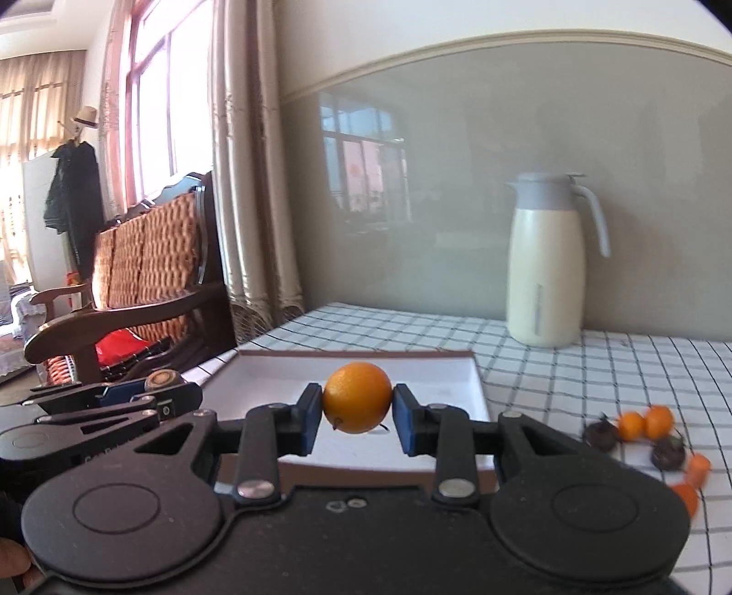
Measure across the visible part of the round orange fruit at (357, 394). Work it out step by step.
Real size ≈ 3.1 cm
Opposite edges: (357, 361), (357, 434)
Apparent size = 434 - 361 = 73 px
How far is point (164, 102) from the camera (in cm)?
125.3
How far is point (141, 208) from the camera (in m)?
1.259
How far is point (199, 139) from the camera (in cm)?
117.3
